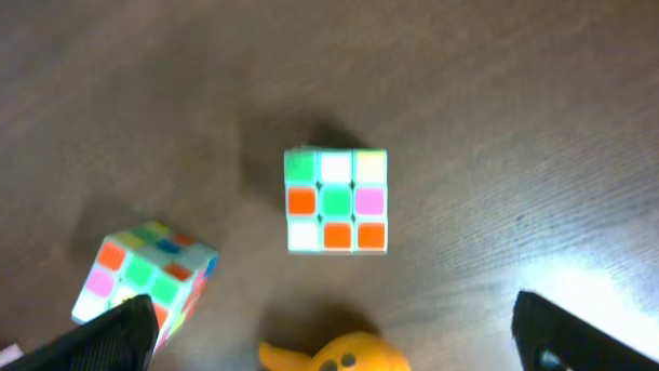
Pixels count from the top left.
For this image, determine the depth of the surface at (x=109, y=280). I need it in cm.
about 21.0 centimeters

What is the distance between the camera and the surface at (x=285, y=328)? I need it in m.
about 0.265 meters

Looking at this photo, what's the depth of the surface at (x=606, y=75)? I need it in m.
about 0.231 meters

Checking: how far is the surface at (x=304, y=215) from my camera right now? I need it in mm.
about 197 millimeters

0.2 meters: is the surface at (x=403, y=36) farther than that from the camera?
yes

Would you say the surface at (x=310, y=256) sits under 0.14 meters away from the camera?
no

